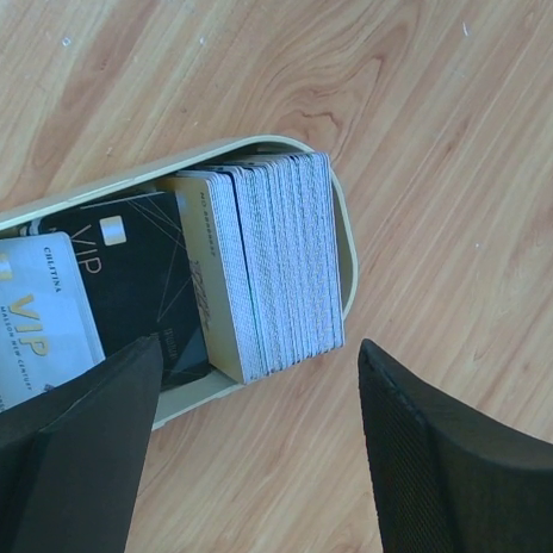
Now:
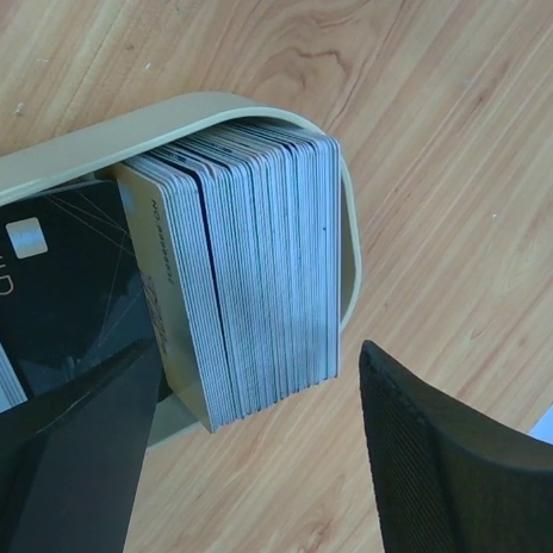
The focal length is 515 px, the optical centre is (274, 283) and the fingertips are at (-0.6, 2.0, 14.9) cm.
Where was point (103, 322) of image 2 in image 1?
[162, 300]
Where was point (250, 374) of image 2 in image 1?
[273, 334]
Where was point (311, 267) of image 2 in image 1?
[314, 245]
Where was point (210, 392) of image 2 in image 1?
[243, 348]
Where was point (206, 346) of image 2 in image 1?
[239, 307]
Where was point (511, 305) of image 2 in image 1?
[508, 329]
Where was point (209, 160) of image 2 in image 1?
[239, 166]
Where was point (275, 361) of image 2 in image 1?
[292, 324]
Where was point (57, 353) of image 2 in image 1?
[129, 321]
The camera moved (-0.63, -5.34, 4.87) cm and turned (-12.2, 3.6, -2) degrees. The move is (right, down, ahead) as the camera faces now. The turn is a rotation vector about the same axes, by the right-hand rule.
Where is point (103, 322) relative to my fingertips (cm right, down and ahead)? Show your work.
Match in image 1: (162, 300)
Lens distortion: small
Corrected for the turn = (162, 300) rotated by (12.2, -3.6, 2) degrees = (127, 184)
Disparity in y = 184 - 322 = -138 px
Pixels from centre = 184 - 283 = -99 px
Depth = (focal length · move down - pixels from centre · move ahead) / disparity = (515 · (-5.34) - (-99) · 4.87) / (-138) = (-2750.1 - (-482.13)) / (-138) = -2267.97 / (-138) = 16.4 cm
Right of the camera = (x - centre x) · depth / focal length = (103 - 274) · 16.4 / 515 = -5.4 cm
Down from the camera = (y - centre y) · depth / focal length = (322 - 283) · 16.4 / 515 = 1.2 cm
Offset = (right, down, depth) - fingertips = (-5.4, 1.2, 16.4) - (-0.6, 2.0, 14.9) = (-4.8, -0.8, 1.5) cm
Is that point where the fingertips would close? maybe
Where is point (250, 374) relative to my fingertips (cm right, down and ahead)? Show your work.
Match in image 1: (273, 334)
Lens distortion: small
Corrected for the turn = (273, 334) rotated by (12.2, -3.6, 2) degrees = (241, 223)
Disparity in y = 223 - 374 = -151 px
Pixels from centre = 223 - 283 = -60 px
Depth = (focal length · move down - pixels from centre · move ahead) / disparity = (515 · (-5.34) - (-60) · 4.87) / (-151) = (-2750.1 - (-292.2)) / (-151) = -2457.9 / (-151) = 16.3 cm
Right of the camera = (x - centre x) · depth / focal length = (250 - 274) · 16.3 / 515 = -0.8 cm
Down from the camera = (y - centre y) · depth / focal length = (374 - 283) · 16.3 / 515 = 2.9 cm
Offset = (right, down, depth) - fingertips = (-0.8, 2.9, 16.3) - (-0.6, 2.0, 14.9) = (-0.2, 0.9, 1.4) cm
Is that point where the fingertips would close? maybe
